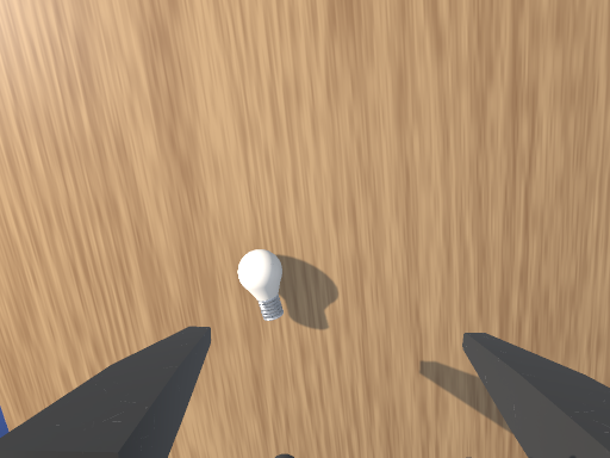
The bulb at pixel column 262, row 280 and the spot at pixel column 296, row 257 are 29 mm apart.
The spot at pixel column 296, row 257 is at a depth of 212 mm.
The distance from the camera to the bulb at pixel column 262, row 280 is 191 mm.
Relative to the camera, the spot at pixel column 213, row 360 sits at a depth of 226 mm.
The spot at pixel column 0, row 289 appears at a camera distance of 214 mm.
